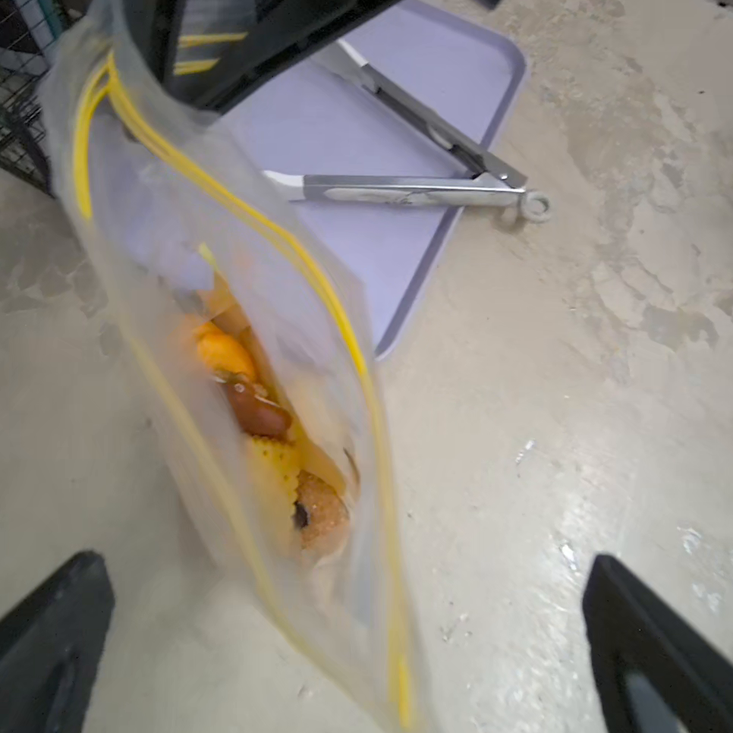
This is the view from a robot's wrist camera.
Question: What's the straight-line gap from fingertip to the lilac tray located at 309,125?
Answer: 31 cm

